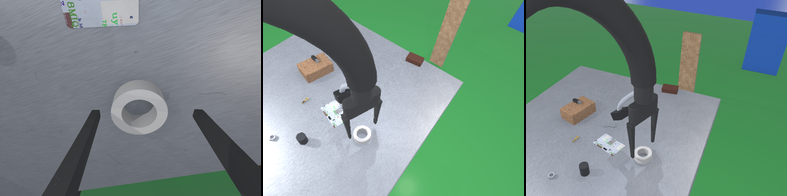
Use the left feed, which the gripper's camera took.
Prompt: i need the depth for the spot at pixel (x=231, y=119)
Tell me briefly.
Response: The camera is 13.8 centimeters from the spot at pixel (x=231, y=119).

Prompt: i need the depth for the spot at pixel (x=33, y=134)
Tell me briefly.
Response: The camera is 15.8 centimeters from the spot at pixel (x=33, y=134).

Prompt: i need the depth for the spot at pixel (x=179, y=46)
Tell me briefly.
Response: The camera is 10.1 centimeters from the spot at pixel (x=179, y=46).

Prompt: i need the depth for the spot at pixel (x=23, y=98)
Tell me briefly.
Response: The camera is 13.0 centimeters from the spot at pixel (x=23, y=98).

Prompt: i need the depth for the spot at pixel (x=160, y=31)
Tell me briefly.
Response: The camera is 9.6 centimeters from the spot at pixel (x=160, y=31).

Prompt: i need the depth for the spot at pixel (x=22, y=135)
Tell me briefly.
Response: The camera is 16.0 centimeters from the spot at pixel (x=22, y=135).

